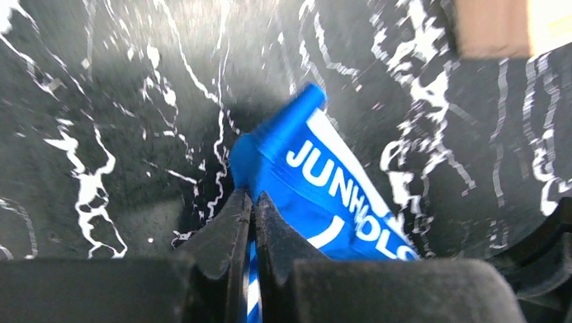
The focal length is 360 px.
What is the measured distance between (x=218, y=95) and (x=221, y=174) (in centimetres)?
4.5

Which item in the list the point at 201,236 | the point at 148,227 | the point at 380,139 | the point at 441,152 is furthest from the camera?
the point at 441,152

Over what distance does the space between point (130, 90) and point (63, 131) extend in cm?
3.8

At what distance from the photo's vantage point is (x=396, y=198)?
0.847 ft

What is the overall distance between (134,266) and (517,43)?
0.240 metres

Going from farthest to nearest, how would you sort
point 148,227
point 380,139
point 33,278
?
point 380,139
point 148,227
point 33,278

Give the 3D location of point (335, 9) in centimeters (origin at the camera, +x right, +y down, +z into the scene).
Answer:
(2.8, -8.7, 20.5)

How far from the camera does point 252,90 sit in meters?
0.199

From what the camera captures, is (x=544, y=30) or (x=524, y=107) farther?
(x=524, y=107)

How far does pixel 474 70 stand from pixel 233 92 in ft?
0.564

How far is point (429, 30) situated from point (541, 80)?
0.378 ft

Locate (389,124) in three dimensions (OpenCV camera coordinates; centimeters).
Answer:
(6.7, -2.4, 24.0)

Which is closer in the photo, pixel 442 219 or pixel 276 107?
pixel 276 107

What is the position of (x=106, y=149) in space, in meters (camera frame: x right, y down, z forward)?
(-0.093, -0.006, 0.177)

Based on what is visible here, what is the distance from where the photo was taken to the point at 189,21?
0.580 ft

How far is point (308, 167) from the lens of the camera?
0.183 metres

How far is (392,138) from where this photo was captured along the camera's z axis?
9.59 inches

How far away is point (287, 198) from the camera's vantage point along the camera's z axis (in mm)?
177

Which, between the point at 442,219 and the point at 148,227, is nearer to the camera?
the point at 148,227

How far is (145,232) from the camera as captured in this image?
0.644 feet

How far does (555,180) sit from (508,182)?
55 millimetres

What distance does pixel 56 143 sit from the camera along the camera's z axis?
168mm

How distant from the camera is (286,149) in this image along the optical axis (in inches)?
6.81
